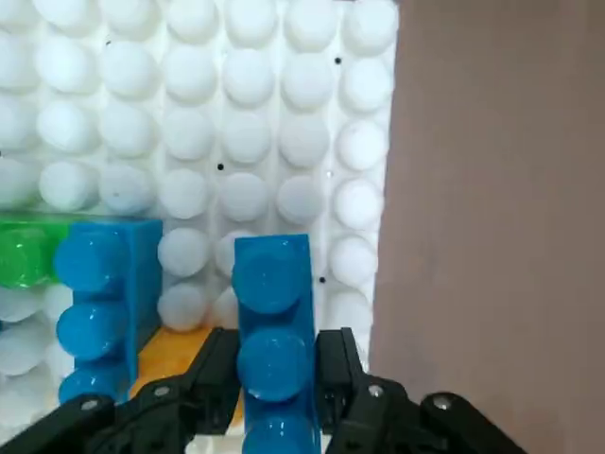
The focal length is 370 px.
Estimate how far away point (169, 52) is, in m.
0.185
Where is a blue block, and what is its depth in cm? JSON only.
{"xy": [106, 260], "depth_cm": 15.9}
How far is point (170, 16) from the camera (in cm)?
18.3
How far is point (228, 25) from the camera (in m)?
0.186
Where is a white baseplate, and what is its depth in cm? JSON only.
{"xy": [223, 118], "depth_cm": 19.8}
